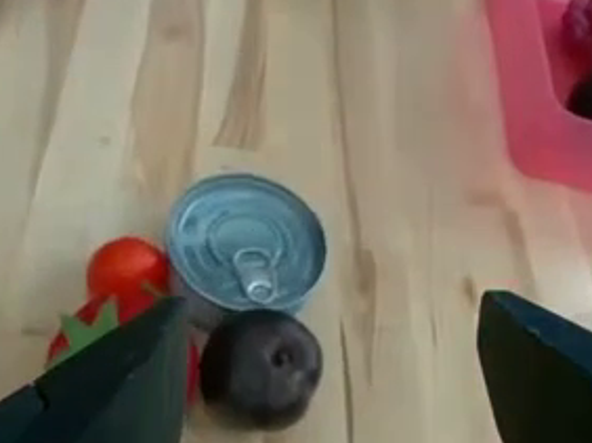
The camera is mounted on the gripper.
the red tomato near [127, 265] estimated length - 4 centimetres
